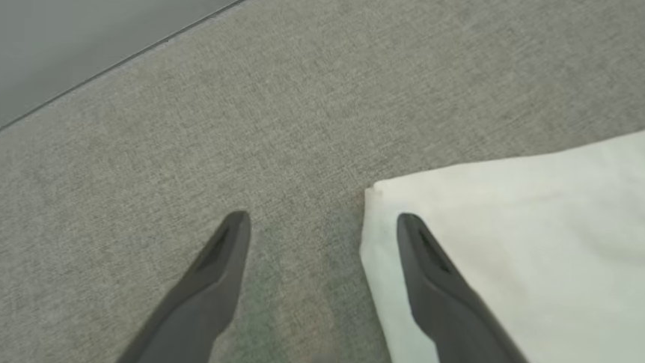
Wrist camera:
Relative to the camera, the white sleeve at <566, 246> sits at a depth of 12.9 centimetres.
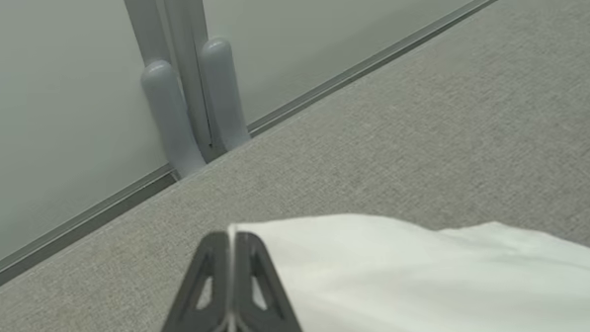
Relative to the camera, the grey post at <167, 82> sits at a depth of 54.3 centimetres.
